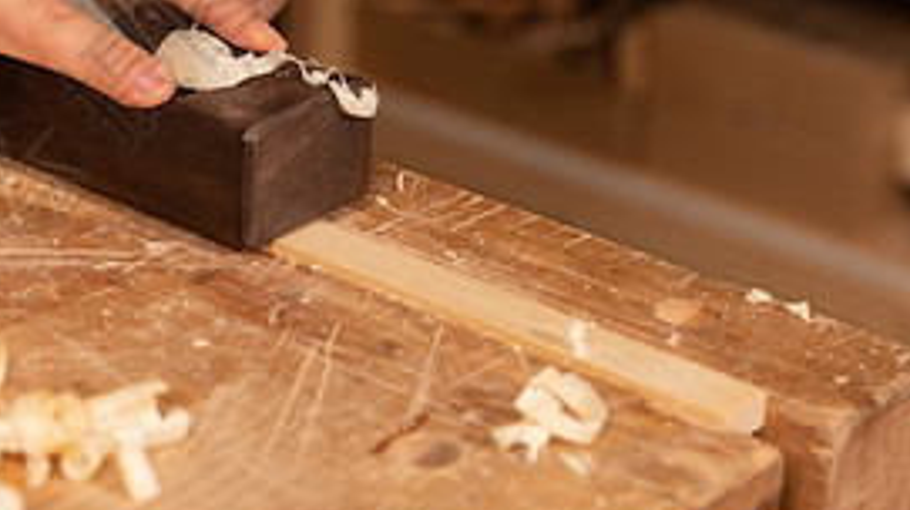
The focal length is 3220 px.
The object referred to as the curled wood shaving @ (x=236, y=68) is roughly 3.3 in long.
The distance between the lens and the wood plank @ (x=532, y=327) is 44.2 in.
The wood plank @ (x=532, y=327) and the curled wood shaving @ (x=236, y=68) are 5.9 in apart.
